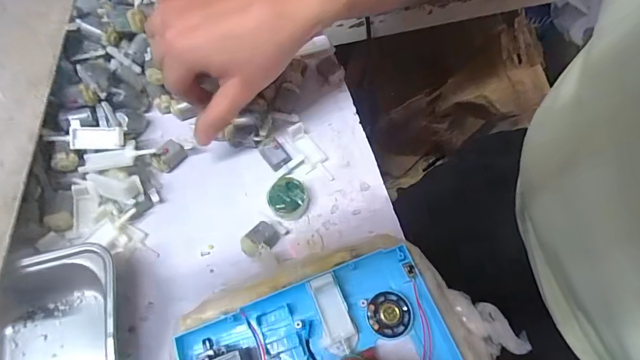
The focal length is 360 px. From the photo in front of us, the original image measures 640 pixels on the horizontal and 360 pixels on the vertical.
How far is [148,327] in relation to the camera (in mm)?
263

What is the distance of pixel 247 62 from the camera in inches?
9.58

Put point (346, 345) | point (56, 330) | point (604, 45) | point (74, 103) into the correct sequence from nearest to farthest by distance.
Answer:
point (604, 45) → point (346, 345) → point (56, 330) → point (74, 103)

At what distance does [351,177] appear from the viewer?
32.0 centimetres

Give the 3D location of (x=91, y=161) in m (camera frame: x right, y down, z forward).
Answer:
(-0.188, -0.015, 0.295)

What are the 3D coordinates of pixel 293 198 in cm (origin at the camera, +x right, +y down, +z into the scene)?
(-2.2, 1.5, 29.3)

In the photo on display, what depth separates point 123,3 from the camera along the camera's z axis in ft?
1.25

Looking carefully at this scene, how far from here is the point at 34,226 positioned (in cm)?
27.9

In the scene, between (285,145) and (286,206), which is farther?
(285,145)

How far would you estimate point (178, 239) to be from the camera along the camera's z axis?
295 millimetres

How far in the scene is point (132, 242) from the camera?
289 mm

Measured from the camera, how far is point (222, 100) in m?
0.26

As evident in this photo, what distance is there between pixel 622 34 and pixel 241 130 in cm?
26.2

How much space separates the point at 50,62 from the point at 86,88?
1.28 inches

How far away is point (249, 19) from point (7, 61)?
22.6cm

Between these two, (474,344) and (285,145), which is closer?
(474,344)

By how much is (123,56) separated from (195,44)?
0.462ft

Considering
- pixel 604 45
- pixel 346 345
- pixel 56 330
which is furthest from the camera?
pixel 56 330

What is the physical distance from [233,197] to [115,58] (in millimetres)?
167

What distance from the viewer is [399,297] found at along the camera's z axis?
244 mm

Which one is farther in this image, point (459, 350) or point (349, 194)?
point (349, 194)

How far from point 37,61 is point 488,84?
0.60 metres

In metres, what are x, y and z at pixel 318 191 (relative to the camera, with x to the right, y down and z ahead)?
(-0.001, 0.010, 0.314)
